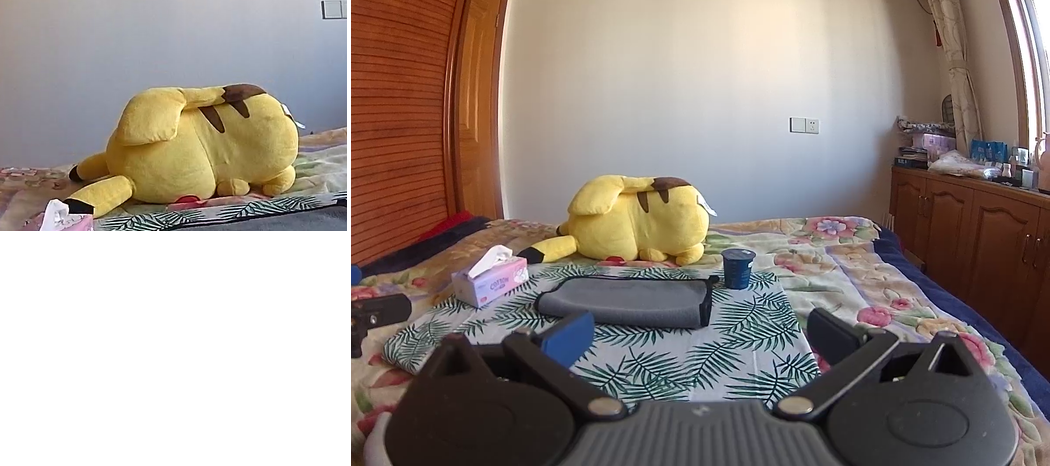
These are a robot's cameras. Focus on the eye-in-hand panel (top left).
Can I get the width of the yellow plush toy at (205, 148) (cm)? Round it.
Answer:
23 cm
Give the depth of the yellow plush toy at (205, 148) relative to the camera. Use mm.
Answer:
820 mm
